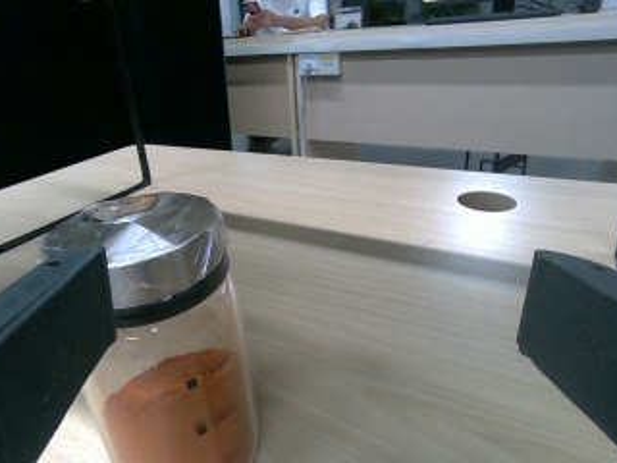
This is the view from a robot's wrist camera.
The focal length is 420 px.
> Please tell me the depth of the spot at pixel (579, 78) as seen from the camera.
About 1.40 m
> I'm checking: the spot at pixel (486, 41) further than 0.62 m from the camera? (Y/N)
Y
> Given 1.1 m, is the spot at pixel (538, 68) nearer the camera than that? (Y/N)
N
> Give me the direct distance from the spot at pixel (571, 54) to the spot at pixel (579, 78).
About 0.08 m
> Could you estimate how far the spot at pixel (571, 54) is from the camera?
About 1.39 m
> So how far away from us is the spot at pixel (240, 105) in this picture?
About 1.93 m
